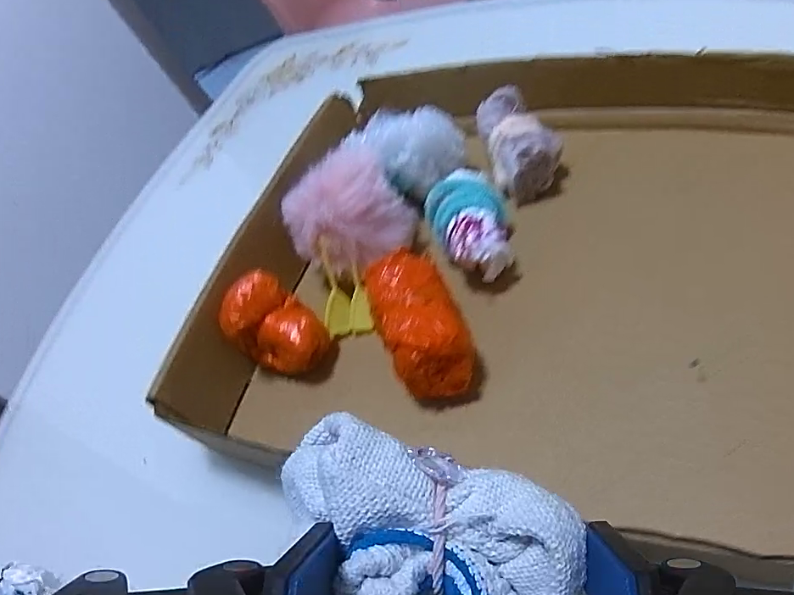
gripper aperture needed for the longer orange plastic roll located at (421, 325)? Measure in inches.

1.3

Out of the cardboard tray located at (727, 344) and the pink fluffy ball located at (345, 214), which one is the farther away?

pink fluffy ball

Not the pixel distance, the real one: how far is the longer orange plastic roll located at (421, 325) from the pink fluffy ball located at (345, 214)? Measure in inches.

2.9

